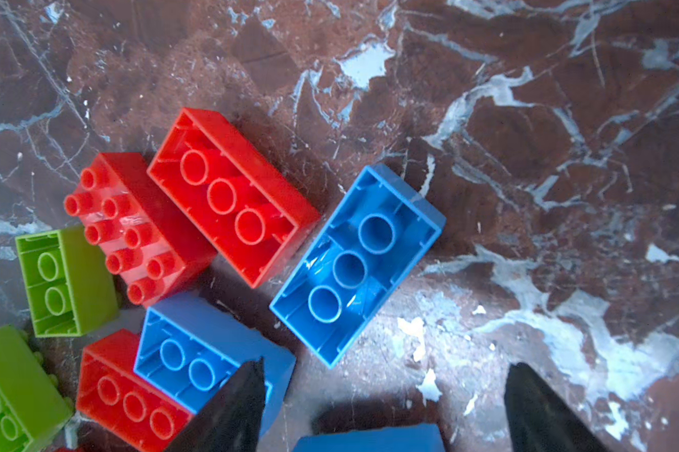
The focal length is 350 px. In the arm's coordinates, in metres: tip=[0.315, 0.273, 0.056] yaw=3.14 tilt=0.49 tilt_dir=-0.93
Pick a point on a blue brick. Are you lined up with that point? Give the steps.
Blue brick: at (357, 264)
Spot straight below the gripper: (412, 304)
Gap right in the picture ≈ -0.018 m
Gap up in the picture ≈ 0.019 m
Picture right, in the arm's axes = (cos(yaw), sin(yaw)) = (cos(3.14), sin(3.14)) = (-1.000, 0.002)
Picture up, in the arm's axes = (-sin(yaw), cos(yaw)) = (-0.002, -1.000)
Move = gap right * picture right + gap up * picture up = -0.018 * (-1.000, 0.002) + 0.019 * (-0.002, -1.000) = (0.018, -0.019) m
Target = tip + move = (0.315, 0.273) + (0.018, -0.019) = (0.333, 0.254) m
Distance to move = sqrt(0.018^2 + (-0.019)^2) = 0.026 m
Lined up (within 0.02 m)? 0.026 >= 0.02, so no
